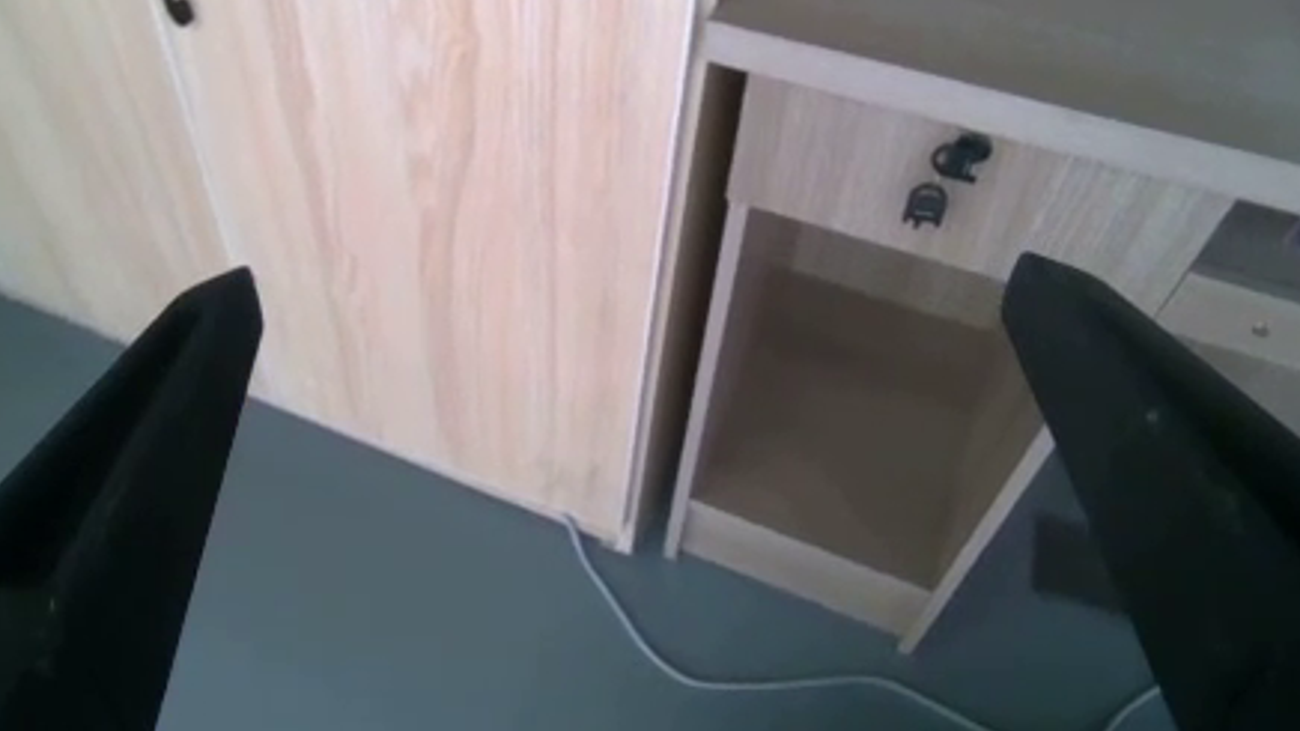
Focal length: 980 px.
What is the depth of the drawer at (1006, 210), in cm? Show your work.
True span ≈ 29.0 cm
Endpoints: (737, 141), (1191, 258)
Apparent span = sqrt((1191 - 737)^2 + (258 - 141)^2) = 469 px
Distance from the camera = focal length * true span / apparent span = 980 * 29.0 / 469 = 60.6 cm
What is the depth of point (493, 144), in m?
0.767
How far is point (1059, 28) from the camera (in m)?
0.609
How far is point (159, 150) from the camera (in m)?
0.983
